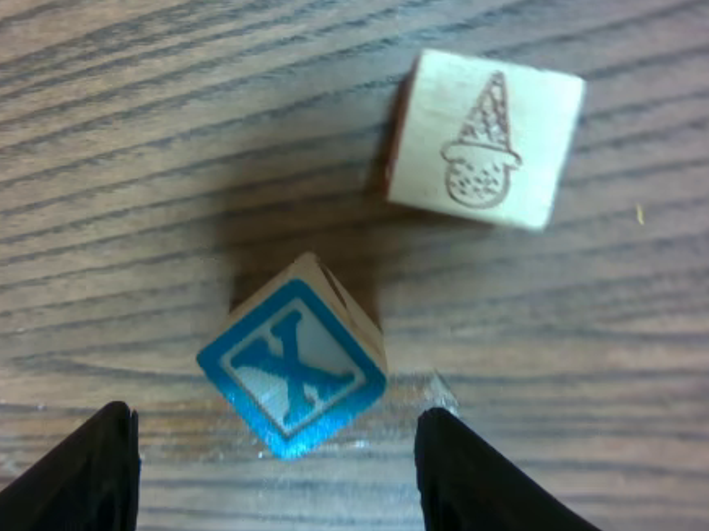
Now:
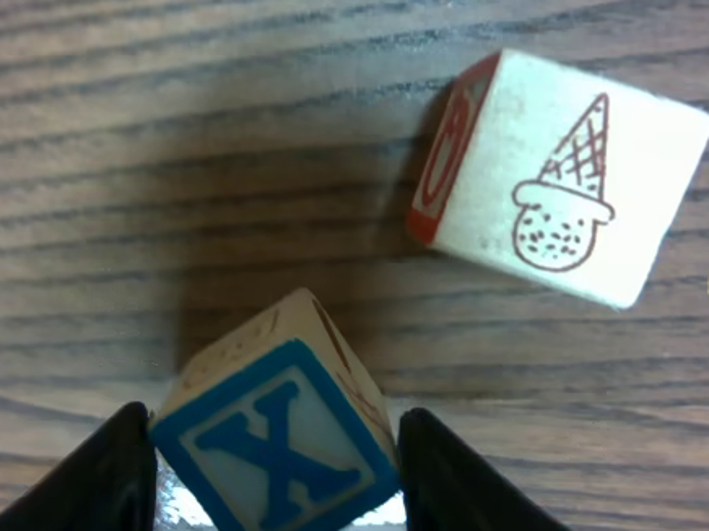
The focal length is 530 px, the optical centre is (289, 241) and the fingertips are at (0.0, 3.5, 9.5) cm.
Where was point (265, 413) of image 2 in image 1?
[280, 336]
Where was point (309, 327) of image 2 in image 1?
[308, 271]
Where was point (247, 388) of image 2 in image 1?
[265, 318]
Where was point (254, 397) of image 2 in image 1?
[270, 324]
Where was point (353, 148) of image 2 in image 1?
[335, 137]
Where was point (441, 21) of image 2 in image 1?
[393, 31]
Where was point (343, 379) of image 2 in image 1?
[337, 308]
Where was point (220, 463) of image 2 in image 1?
[250, 376]
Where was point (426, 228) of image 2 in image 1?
[386, 188]
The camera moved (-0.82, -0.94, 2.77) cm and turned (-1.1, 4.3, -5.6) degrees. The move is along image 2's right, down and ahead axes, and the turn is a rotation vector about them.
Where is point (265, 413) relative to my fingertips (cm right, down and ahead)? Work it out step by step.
In image 1: (280, 336)
Lens distortion: small
Corrected for the turn = (280, 336) rotated by (1.1, -4.3, 5.6) degrees = (231, 323)
Disparity in y = 323 - 413 = -90 px
Pixels from centre = 323 - 241 = 82 px
Depth = (focal length · move down - pixels from centre · move ahead) / disparity = (530 · (-0.94) - 82 · 2.77) / (-90) = (-498.2 - 227.14) / (-90) = -725.34 / (-90) = 8.1 cm
Right of the camera = (x - centre x) · depth / focal length = (265 - 289) · 8.1 / 530 = -0.4 cm
Down from the camera = (y - centre y) · depth / focal length = (413 - 241) · 8.1 / 530 = 2.6 cm
Offset = (right, down, depth) - fingertips = (-0.4, 2.6, 8.1) - (0.0, 3.5, 9.5) = (-0.4, -0.9, -1.4) cm
Is that point where the fingertips would close? maybe
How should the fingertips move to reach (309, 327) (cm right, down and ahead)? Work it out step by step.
In image 1: (308, 271)
Lens distortion: small
Corrected for the turn = (308, 271) rotated by (1.1, -4.3, 5.6) degrees = (266, 261)
Disparity in y = 261 - 327 = -66 px
Pixels from centre = 261 - 241 = 20 px
Depth = (focal length · move down - pixels from centre · move ahead) / disparity = (530 · (-0.94) - 20 · 2.77) / (-66) = (-498.2 - 55.4) / (-66) = -553.6 / (-66) = 8.4 cm
Right of the camera = (x - centre x) · depth / focal length = (309 - 289) · 8.4 / 530 = 0.3 cm
Down from the camera = (y - centre y) · depth / focal length = (327 - 241) · 8.4 / 530 = 1.4 cm
Offset = (right, down, depth) - fingertips = (0.3, 1.4, 8.4) - (0.0, 3.5, 9.5) = (0.3, -2.1, -1.1) cm
Is that point where the fingertips would close? no
